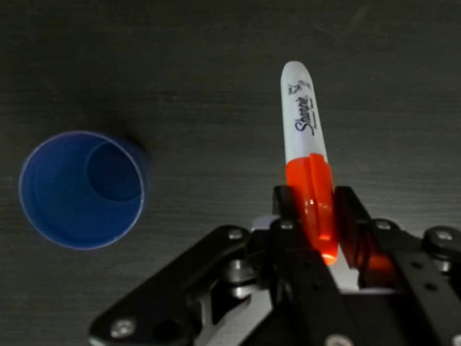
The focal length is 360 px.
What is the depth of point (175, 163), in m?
0.31
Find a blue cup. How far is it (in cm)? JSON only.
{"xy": [82, 182], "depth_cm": 29.4}
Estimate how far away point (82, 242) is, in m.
0.23
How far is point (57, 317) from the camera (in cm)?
32.1
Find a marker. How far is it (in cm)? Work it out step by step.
Location: (309, 176)
Edges: (286, 165), (327, 161)
Size in pixels = √((327 - 286)² + (165 - 161)²) = 41 px
True size ≈ 2.0 cm
Depth = focal length · true size / size in pixels = 360 · 2.0 / 41 = 17.6 cm
